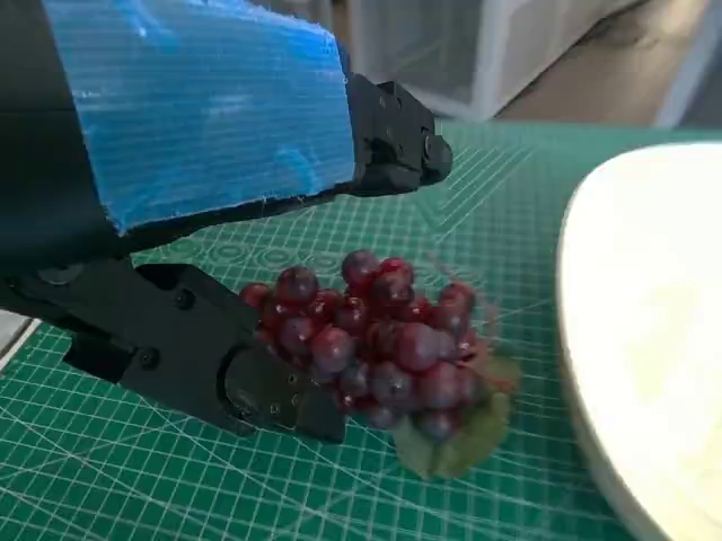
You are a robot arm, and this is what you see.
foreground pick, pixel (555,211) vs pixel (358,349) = pixel (358,349)
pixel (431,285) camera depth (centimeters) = 25.5
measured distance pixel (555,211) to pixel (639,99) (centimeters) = 153.6
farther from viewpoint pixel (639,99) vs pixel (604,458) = pixel (639,99)
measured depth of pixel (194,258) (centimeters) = 28.4
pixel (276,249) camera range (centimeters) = 28.5
